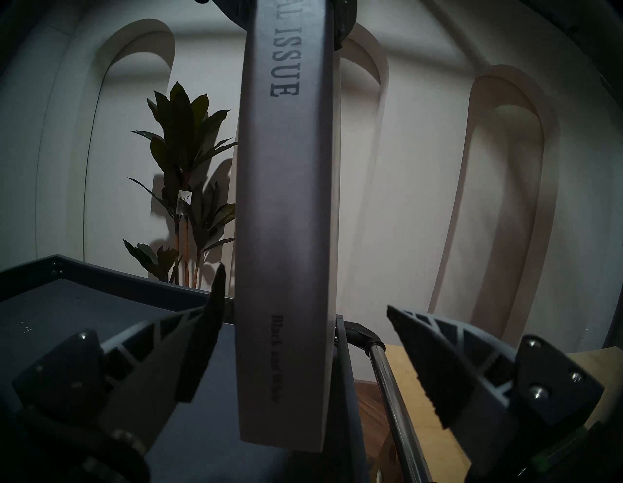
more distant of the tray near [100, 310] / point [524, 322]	point [524, 322]
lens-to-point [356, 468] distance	0.163 m
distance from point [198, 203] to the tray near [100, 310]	0.971 m
